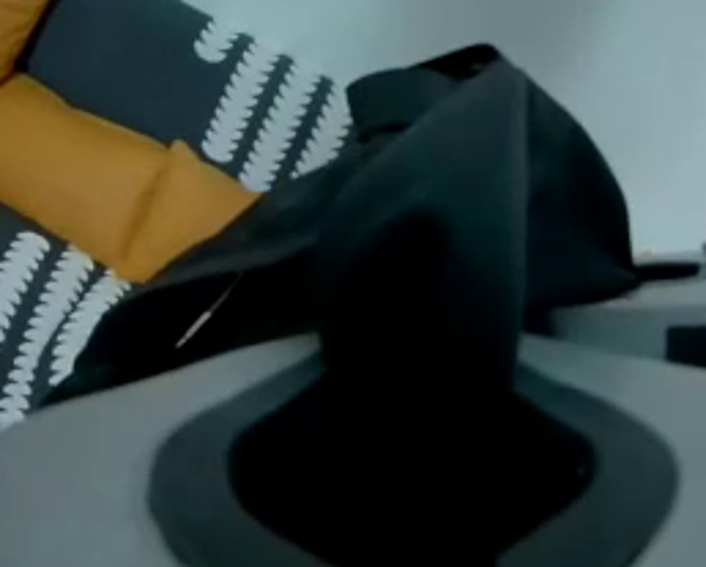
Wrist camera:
When the surface at (247, 184) and the surface at (53, 349) are compared by camera distance, the farther is the surface at (247, 184).
The camera is separated from the surface at (39, 162) by 0.45 m.
Of the surface at (124, 42) and the surface at (625, 132), the shallower in depth is the surface at (124, 42).
